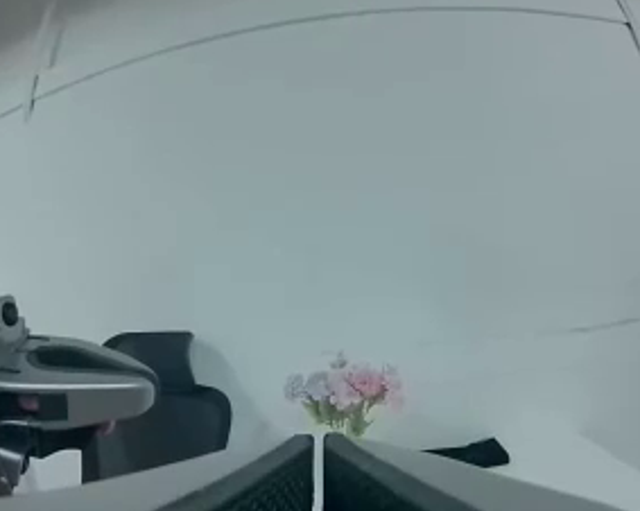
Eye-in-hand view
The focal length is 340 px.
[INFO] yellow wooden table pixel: Not in this picture.
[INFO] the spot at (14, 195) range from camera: 1.055 m.
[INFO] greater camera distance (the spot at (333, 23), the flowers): The spot at (333, 23).
